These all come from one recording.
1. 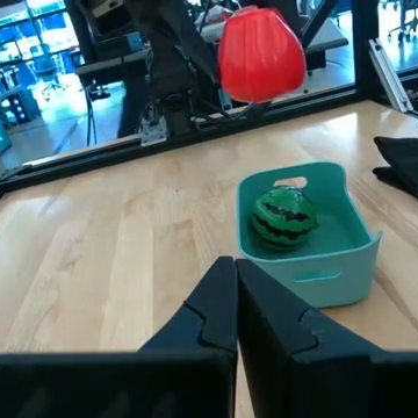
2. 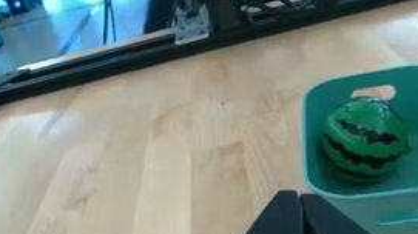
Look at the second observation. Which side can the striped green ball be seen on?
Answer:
Right
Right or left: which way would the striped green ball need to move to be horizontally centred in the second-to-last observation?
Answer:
Left
